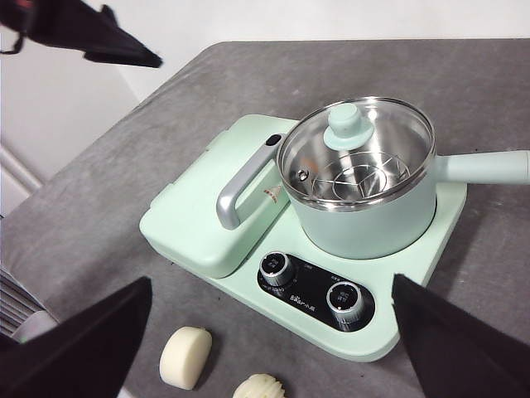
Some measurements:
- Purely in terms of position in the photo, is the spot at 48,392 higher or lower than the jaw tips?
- lower
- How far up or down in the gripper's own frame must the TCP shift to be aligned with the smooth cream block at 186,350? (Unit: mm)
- down: 225 millimeters
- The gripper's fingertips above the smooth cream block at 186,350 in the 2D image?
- yes
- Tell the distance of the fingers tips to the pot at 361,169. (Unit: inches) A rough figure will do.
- 11 inches
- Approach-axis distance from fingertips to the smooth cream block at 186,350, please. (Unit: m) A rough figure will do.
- 0.21 meters
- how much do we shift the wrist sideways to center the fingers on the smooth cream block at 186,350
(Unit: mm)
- left: 91 millimeters
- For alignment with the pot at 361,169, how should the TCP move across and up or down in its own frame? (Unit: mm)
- right: 92 millimeters; down: 39 millimeters
